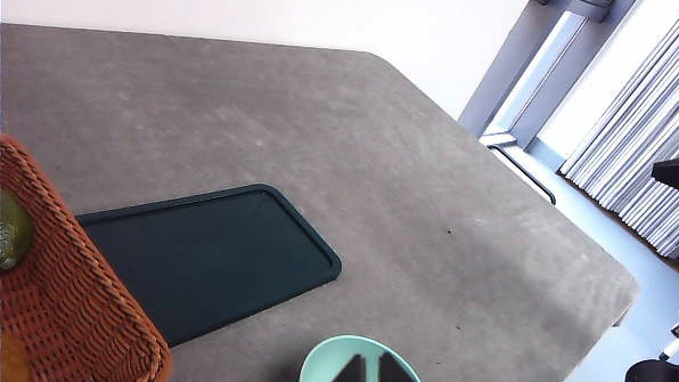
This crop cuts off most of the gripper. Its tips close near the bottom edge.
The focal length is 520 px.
How far must the fingertips go to be at the wicker basket at column 97, row 352? roughly 0.340 m
What distance is the green fruit at column 16, row 226 from the robot's fingertips? Approximately 0.387 m.
